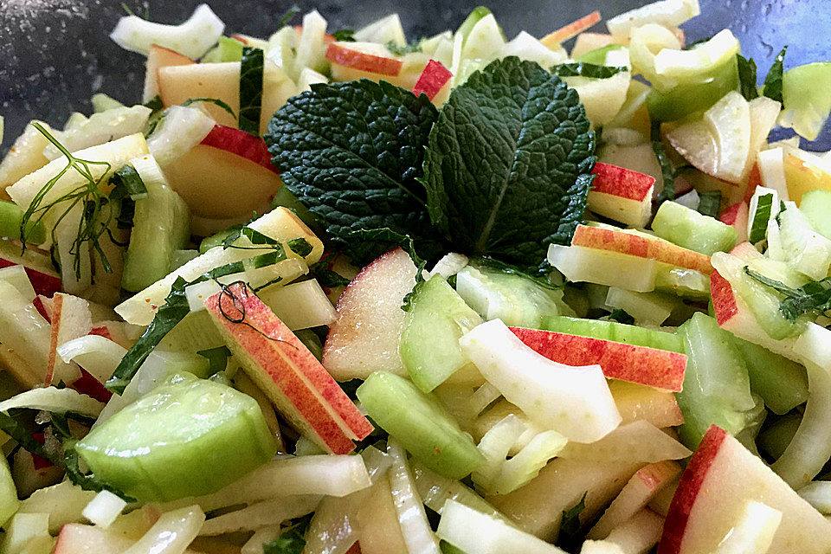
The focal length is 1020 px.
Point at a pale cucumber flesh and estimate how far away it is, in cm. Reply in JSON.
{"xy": [419, 425], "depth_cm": 17.7}
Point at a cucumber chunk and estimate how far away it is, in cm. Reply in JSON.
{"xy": [179, 441], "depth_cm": 16.9}
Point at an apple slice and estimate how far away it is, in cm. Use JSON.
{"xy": [609, 357], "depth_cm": 18.1}
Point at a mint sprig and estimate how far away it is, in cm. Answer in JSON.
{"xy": [510, 163], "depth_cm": 22.2}
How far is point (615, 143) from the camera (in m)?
0.25
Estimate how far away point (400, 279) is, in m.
0.20
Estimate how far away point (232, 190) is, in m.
0.24
